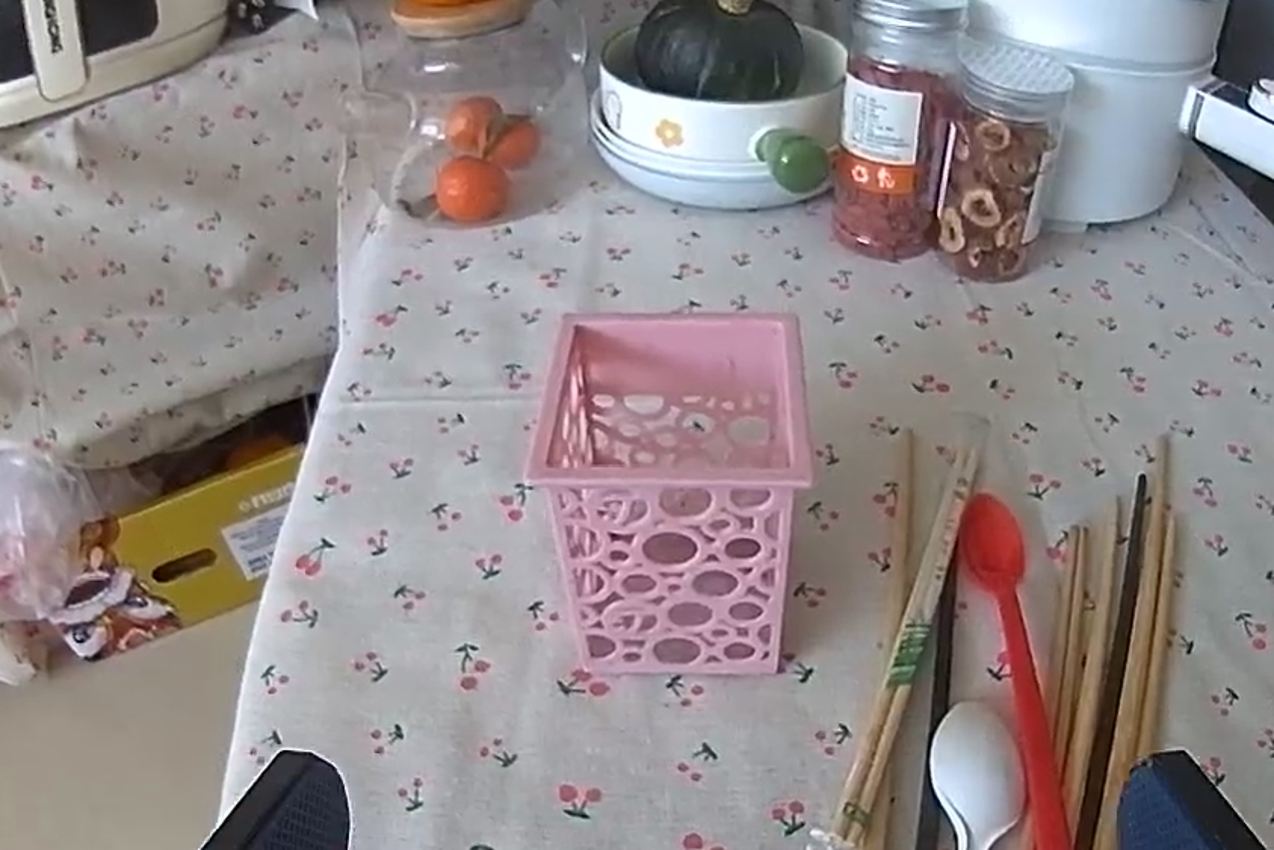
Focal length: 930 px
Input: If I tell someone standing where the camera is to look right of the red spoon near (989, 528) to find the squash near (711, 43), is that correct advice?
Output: no
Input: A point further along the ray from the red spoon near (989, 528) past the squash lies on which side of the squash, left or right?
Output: left
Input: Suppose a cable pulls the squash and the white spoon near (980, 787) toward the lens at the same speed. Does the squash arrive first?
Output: no
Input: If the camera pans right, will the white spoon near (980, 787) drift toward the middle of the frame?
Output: yes
